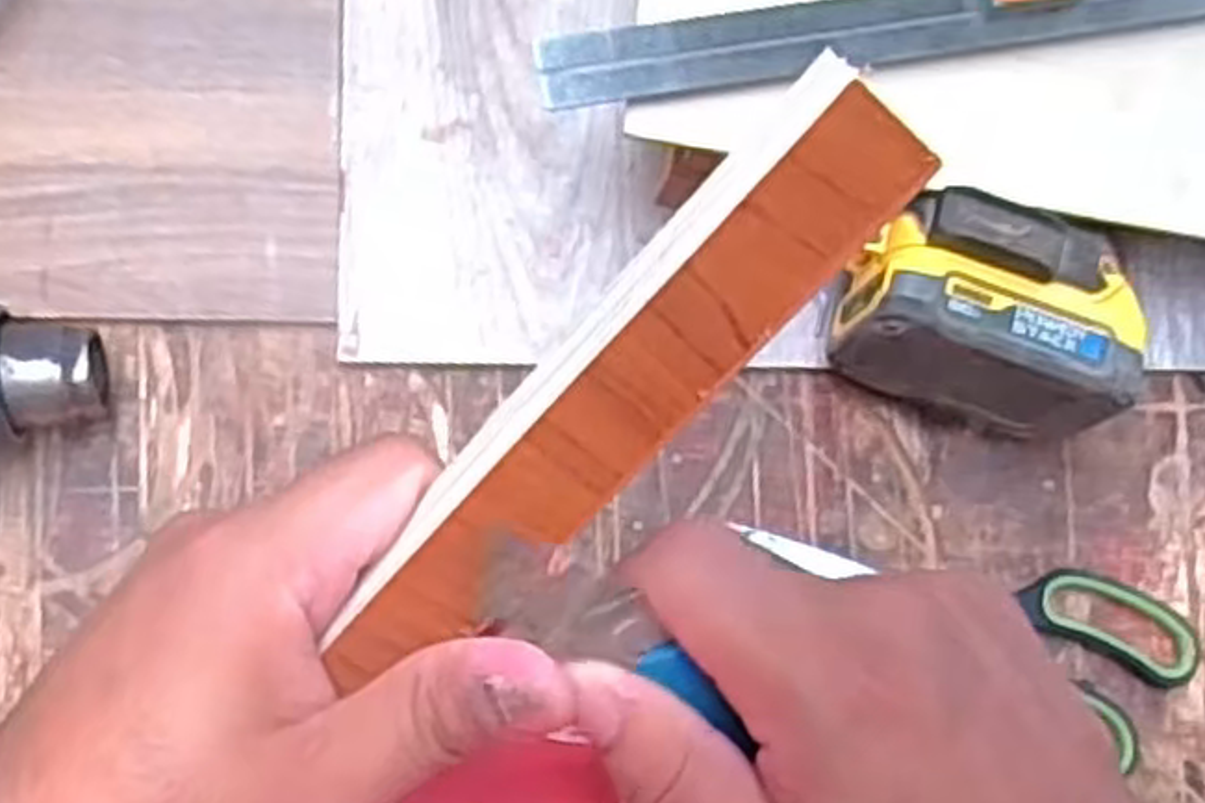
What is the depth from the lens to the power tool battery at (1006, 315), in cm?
46.8
